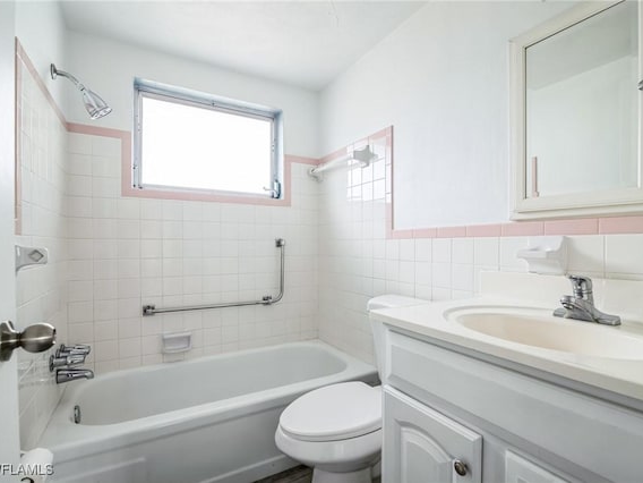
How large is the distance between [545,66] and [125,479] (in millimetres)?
2219

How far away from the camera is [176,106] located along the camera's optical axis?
223 cm

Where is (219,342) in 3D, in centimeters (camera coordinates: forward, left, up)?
(219, 68, -68)

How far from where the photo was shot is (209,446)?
145 cm

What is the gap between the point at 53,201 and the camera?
5.11ft

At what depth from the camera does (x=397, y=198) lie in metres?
1.76

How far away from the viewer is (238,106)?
237 centimetres

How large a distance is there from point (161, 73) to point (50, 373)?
175cm

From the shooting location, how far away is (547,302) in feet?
3.46

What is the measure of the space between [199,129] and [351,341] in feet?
5.90

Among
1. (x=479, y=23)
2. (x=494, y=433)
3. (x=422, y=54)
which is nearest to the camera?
(x=494, y=433)

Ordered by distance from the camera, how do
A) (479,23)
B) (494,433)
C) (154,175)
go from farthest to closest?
(154,175), (479,23), (494,433)

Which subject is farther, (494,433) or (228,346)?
(228,346)

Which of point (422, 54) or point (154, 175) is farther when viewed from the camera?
point (154, 175)

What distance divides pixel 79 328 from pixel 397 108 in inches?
84.9

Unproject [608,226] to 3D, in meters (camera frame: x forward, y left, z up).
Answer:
(0.93, -0.88, 0.05)

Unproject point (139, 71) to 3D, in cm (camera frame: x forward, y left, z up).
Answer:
(202, 110, 104)

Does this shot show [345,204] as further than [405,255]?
Yes

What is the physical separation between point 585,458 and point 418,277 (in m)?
1.10

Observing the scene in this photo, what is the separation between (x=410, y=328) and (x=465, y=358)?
0.17m

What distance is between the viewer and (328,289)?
2381 millimetres

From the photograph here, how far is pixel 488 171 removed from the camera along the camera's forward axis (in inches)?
50.4

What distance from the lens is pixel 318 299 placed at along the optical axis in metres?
2.52
